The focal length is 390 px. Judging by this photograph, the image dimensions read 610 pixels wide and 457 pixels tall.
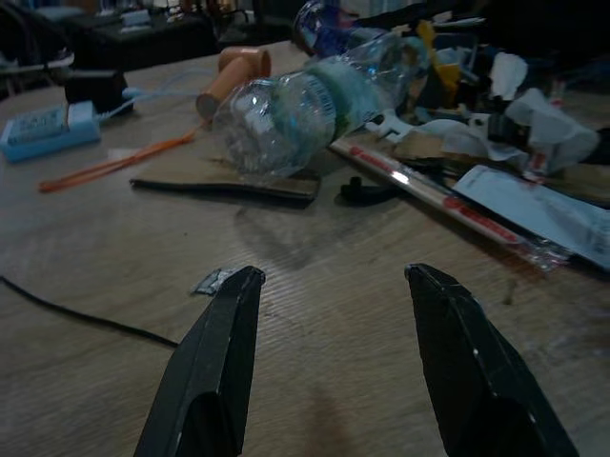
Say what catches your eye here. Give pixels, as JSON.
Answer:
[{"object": "clear plastic bottle", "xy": [305, 105]}]

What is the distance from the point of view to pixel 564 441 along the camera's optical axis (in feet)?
0.199

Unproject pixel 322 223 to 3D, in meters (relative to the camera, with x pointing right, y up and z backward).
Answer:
(0.006, 0.002, -0.253)

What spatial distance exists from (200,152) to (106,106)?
156mm

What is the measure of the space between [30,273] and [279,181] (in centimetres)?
16.6

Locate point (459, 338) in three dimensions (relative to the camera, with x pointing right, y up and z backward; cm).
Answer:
(2.9, -2.2, -7.8)

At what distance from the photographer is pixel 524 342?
171 millimetres

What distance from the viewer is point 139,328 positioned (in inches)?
7.72

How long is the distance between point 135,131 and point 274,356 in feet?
1.012

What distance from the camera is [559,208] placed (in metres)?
0.229

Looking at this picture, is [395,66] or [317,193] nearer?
[317,193]

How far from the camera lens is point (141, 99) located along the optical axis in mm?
459

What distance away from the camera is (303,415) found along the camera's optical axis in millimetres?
153

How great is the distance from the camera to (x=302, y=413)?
153 millimetres

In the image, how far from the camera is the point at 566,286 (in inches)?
7.66

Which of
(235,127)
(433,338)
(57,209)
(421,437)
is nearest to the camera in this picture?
(433,338)

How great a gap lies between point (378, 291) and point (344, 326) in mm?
29

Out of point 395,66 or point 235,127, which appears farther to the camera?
point 395,66
